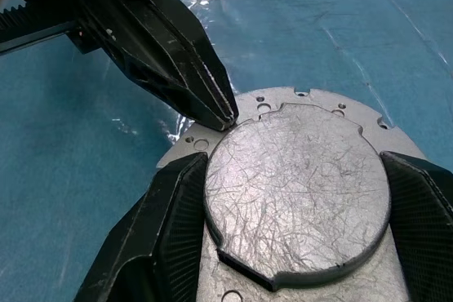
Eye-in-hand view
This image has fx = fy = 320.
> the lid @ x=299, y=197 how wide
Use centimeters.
Roughly 5.4 cm.
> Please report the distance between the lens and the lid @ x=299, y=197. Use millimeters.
Roughly 88 mm.
